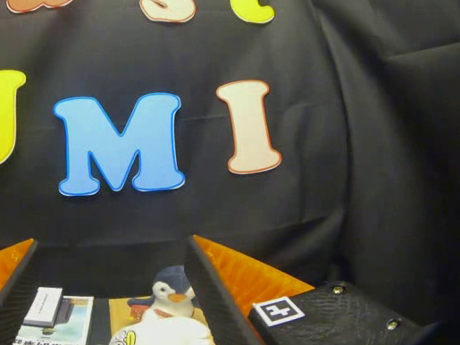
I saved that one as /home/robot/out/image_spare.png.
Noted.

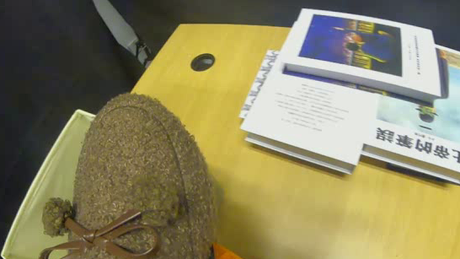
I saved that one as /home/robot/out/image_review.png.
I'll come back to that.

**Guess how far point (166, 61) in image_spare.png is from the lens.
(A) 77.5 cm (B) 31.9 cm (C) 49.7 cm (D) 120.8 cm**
(A) 77.5 cm

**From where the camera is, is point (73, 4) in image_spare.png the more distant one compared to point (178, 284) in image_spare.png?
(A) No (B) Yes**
(B) Yes

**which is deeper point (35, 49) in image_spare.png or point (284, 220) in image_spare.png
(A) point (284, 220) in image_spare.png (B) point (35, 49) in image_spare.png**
(A) point (284, 220) in image_spare.png

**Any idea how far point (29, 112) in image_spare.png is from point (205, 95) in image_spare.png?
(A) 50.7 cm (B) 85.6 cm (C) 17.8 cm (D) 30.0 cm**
(A) 50.7 cm

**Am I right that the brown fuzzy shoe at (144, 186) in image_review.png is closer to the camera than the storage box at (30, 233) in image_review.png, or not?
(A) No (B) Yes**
(B) Yes

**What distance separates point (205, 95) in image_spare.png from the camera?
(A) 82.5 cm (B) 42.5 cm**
(A) 82.5 cm

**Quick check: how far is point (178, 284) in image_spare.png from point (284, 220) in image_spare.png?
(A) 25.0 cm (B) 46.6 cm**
(B) 46.6 cm

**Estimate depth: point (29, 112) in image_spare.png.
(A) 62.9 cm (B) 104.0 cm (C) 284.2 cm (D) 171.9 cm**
(A) 62.9 cm

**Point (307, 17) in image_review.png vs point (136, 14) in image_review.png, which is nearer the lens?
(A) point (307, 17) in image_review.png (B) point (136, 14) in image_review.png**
(A) point (307, 17) in image_review.png

